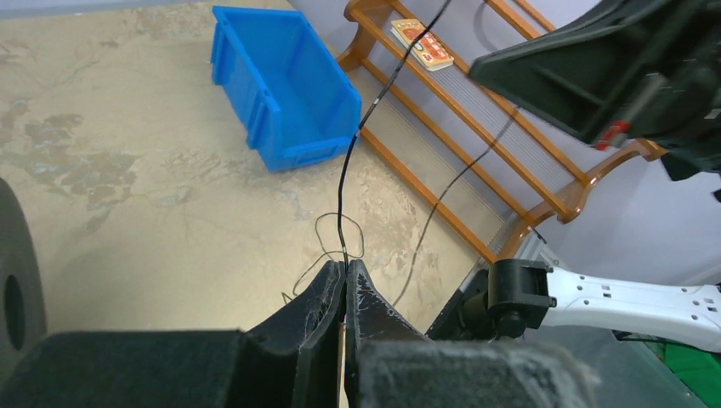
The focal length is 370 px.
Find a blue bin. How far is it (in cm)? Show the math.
Pixel: (296, 102)
Edges: (232, 105), (328, 53)
Size in pixels = sqrt((328 - 232)**2 + (105 - 53)**2) = 109 px
Real size ~ 17.3 cm
Depth = focal length * real size / size in pixels = 370 * 17.3 / 109 = 58.7 cm
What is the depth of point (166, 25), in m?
0.61
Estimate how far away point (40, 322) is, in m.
0.31
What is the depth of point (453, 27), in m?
0.67
